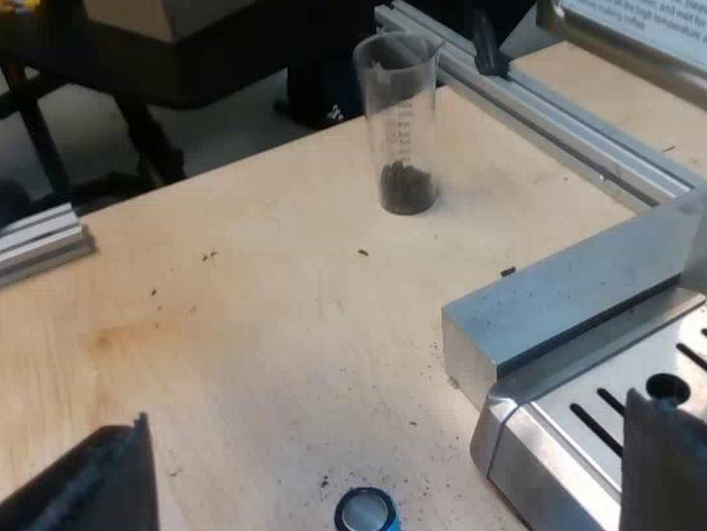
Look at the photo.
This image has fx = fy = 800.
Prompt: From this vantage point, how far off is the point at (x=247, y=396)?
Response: 450 mm, roughly.

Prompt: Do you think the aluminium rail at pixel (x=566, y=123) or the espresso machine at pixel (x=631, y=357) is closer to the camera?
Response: The espresso machine is closer.

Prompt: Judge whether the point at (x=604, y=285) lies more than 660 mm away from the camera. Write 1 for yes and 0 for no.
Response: 0

